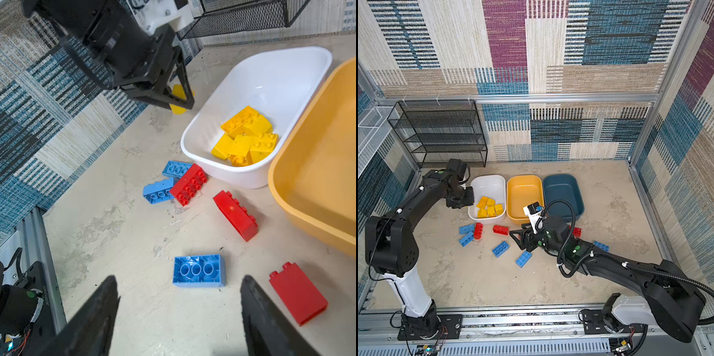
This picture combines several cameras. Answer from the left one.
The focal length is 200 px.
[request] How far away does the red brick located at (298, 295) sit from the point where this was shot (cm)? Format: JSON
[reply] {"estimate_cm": 18.9}
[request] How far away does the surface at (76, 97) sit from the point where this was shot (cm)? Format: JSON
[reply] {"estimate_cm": 56.9}
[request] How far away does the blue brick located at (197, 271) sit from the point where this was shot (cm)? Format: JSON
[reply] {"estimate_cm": 26.4}
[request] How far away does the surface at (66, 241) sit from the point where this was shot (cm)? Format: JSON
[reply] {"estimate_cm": 44.5}
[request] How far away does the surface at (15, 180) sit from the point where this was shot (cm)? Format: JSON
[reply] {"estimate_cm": 55.3}
